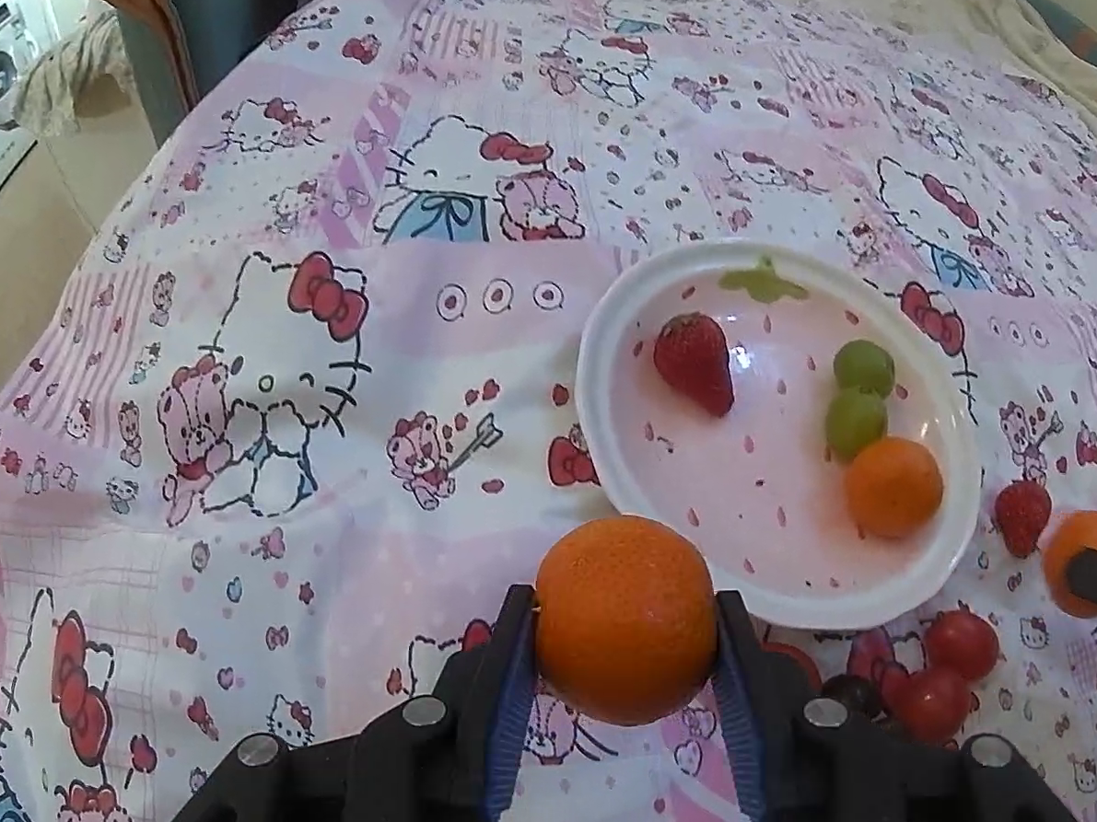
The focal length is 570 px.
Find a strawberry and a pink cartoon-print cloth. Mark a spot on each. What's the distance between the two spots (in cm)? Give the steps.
Strawberry: pixel (695, 360), depth ~ 23.8 cm
Pink cartoon-print cloth: pixel (296, 439), depth ~ 20.9 cm
Gap in the image plane ~ 17.0 cm
Depth gap = 23.8 - 20.9 = 2.9 cm
Distance = sqrt(gap in the image plane**2 + depth gap**2) = sqrt(17.0**2 + 2.9**2) = 17.2 cm
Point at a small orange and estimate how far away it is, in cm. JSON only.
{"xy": [892, 484], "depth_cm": 21.7}
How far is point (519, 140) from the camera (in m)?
0.306
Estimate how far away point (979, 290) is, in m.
0.309
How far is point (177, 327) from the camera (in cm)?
20.0
